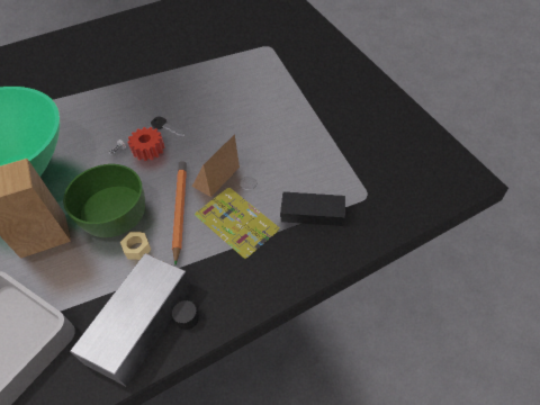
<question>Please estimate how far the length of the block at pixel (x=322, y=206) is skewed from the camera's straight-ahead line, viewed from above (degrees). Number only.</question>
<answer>80</answer>
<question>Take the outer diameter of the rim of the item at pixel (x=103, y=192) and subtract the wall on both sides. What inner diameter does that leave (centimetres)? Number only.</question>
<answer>8</answer>
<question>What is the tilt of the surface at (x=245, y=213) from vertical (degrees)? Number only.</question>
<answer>90</answer>
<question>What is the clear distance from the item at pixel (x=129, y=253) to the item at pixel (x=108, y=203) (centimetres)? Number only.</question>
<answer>1</answer>
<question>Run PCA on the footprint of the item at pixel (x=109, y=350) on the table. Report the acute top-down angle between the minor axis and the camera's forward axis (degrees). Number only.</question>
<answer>63</answer>
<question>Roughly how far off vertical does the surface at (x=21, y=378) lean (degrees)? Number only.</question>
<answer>1</answer>
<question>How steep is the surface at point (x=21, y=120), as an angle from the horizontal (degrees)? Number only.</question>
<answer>56</answer>
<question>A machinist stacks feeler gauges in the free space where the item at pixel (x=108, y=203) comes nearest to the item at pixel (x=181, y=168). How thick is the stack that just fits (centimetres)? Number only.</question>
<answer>3</answer>
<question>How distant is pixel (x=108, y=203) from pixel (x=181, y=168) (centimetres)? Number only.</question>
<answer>9</answer>
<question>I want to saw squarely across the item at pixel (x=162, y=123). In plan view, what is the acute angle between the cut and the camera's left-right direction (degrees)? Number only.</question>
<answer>52</answer>
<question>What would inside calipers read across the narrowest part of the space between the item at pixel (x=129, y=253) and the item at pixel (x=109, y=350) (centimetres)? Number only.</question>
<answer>2</answer>
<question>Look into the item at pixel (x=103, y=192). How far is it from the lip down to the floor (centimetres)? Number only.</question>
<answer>3</answer>
